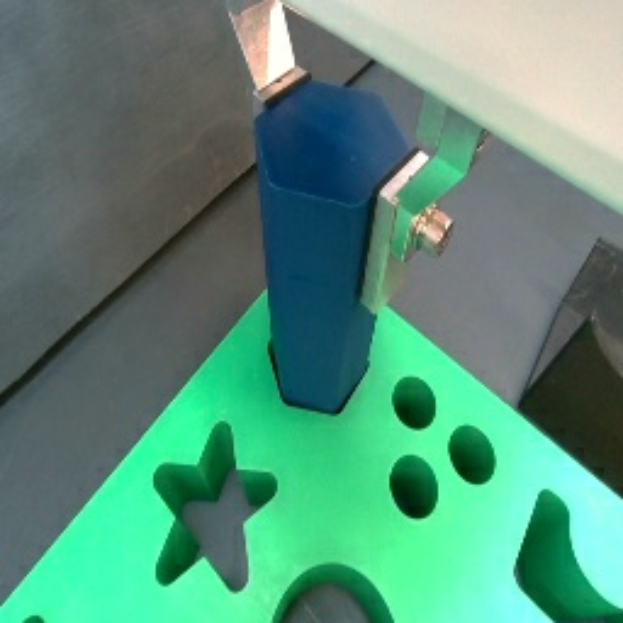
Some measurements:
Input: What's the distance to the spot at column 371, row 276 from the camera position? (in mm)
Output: About 123 mm.
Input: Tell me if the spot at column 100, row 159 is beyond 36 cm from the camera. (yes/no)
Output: No.
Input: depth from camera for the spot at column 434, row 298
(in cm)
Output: About 28.1 cm.
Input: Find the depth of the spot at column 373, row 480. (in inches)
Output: About 6.7 in.
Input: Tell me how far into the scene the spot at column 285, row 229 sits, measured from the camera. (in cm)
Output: About 11.5 cm.
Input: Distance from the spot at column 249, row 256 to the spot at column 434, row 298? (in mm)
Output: About 141 mm.
